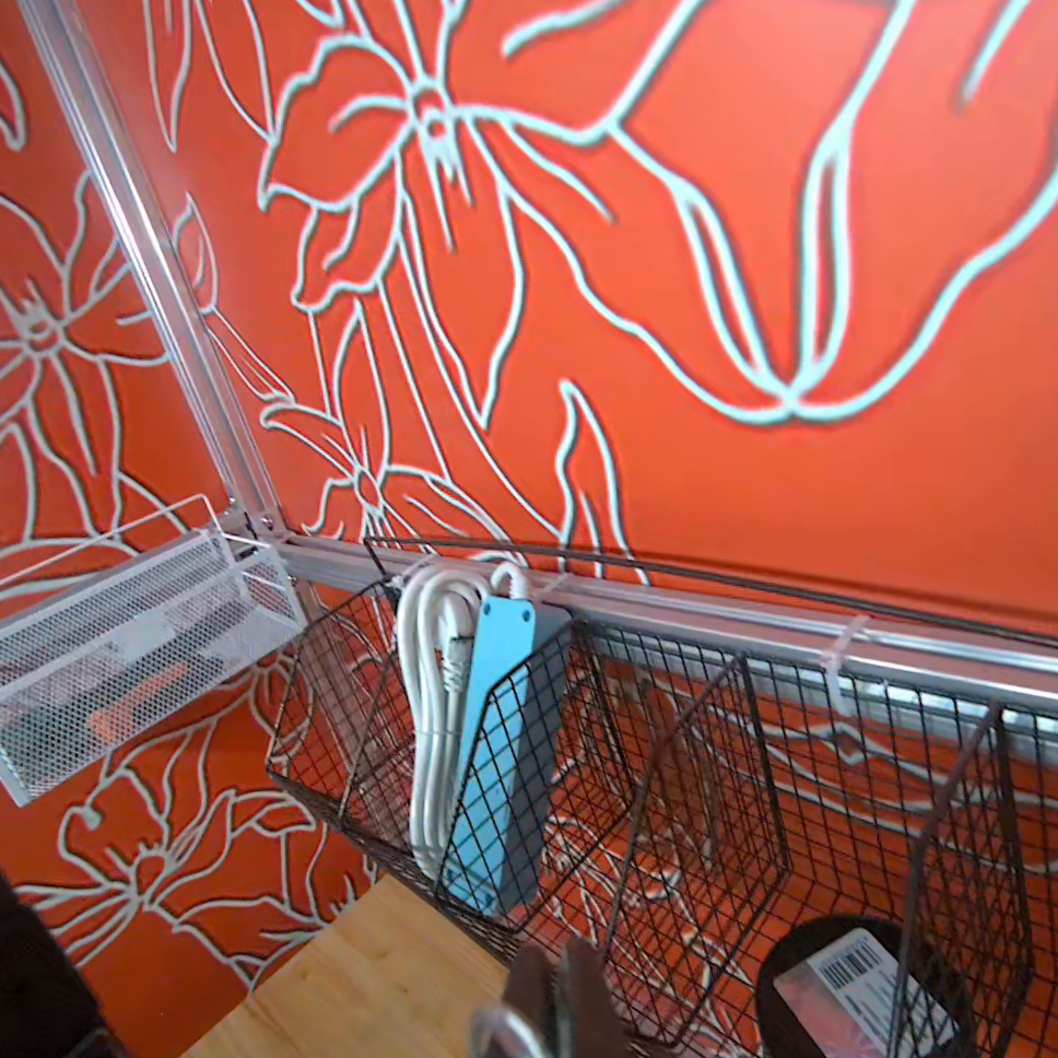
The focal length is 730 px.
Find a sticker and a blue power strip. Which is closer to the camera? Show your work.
Sticker: at (837, 987), depth ≈ 30.6 cm
Blue power strip: at (509, 732), depth ≈ 39.2 cm
Compare the depths: 30.6 < 39.2
Closer to the camera: sticker
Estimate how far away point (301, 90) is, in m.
0.455
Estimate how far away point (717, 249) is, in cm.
30.9
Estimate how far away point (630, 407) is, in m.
0.381
